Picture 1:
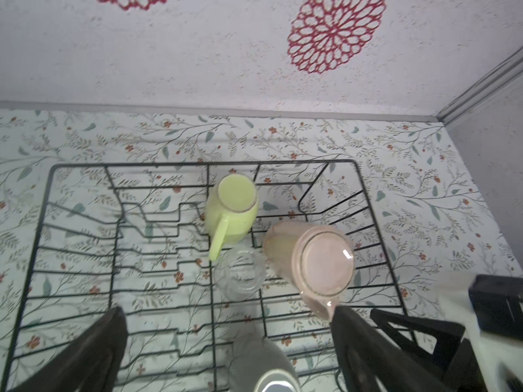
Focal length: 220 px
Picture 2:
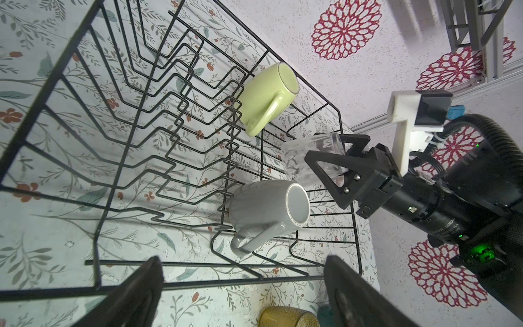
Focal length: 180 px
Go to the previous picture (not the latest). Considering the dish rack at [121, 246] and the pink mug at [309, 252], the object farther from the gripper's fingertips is the dish rack.
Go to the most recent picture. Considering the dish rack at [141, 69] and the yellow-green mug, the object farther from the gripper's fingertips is the dish rack.
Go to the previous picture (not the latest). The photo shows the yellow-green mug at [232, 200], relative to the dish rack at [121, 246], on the right.
